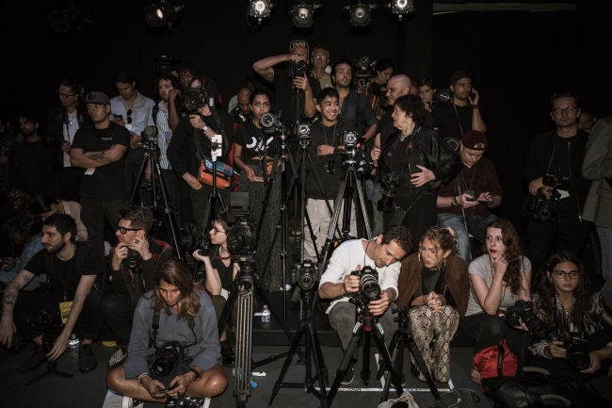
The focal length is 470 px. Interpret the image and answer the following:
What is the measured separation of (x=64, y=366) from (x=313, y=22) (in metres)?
5.24

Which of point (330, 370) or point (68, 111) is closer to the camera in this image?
point (330, 370)

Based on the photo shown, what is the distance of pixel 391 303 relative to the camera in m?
3.55

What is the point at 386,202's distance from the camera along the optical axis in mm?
3982

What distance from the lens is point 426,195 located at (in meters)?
4.17

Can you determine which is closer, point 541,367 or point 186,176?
point 541,367

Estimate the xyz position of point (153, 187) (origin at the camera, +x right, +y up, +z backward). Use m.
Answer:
(-1.44, 0.16, -4.46)

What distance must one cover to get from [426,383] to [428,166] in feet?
5.81

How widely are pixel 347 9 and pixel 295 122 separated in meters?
2.53

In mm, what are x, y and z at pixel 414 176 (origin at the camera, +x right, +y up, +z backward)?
(928, 233, -4047)

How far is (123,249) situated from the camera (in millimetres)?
3660

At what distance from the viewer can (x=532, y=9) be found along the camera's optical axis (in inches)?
261

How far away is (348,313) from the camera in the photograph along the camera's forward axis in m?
3.50

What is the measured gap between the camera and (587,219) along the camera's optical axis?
429 centimetres

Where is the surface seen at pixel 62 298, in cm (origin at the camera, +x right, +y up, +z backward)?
(-209, -81, -408)

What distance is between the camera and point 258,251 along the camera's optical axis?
464cm

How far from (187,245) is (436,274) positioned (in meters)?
2.06

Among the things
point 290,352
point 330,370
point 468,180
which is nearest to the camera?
point 290,352

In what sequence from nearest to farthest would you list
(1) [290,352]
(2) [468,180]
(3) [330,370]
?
(1) [290,352]
(3) [330,370]
(2) [468,180]

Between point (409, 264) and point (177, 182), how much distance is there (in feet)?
9.55

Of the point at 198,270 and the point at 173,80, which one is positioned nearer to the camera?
the point at 198,270

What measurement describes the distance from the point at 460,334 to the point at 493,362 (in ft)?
1.68

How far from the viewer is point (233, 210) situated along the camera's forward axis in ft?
10.5
